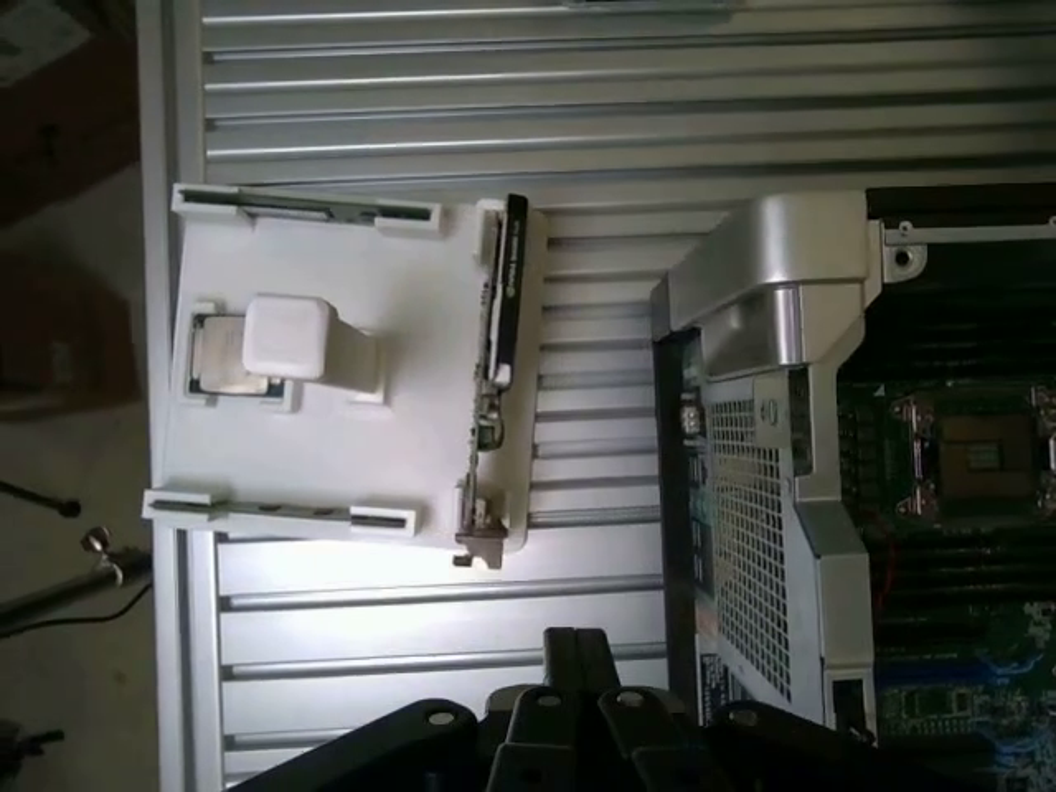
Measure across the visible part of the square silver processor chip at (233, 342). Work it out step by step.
Real span: about 4.2 cm
Edges: (231, 393), (235, 315)
Span in the image = sqrt((235 - 231)^2 + (393 - 315)^2) = 78 px
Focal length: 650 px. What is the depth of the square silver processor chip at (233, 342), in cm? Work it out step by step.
Distance = focal length * real span / span in the image = 650 * 4.2 / 78 = 35.0 cm
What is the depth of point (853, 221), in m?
0.21
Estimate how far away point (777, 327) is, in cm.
21.8
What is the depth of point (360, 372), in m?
0.32
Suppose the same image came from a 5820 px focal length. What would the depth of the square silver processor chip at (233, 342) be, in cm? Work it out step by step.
Distance = focal length * real span / span in the image = 5820 * 4.2 / 78 = 313.4 cm
